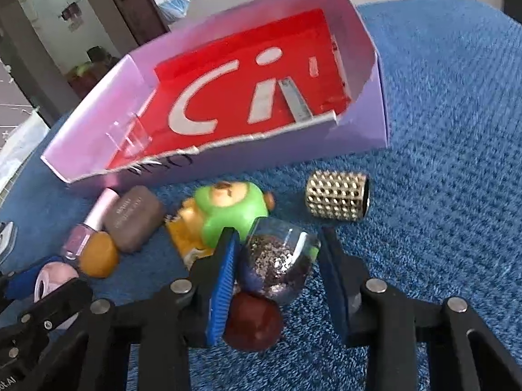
Assuming the red ball and the studded gold cylinder at (335,196) were identical in real size, which would cover fewer pixels, the studded gold cylinder at (335,196) or the red ball?
the studded gold cylinder
If depth keying removed only the more distant of the studded gold cylinder at (335,196) and the red ball, would the red ball stay in the picture?
yes
Wedging a spacer between the red ball and the studded gold cylinder at (335,196), should it be placed just right or left of the studded gold cylinder at (335,196) in the image?
left
From the camera's view, which side of the red ball faces away from the studded gold cylinder at (335,196), left or right, so a sideways reach there won't hit the studded gold cylinder at (335,196)?
left
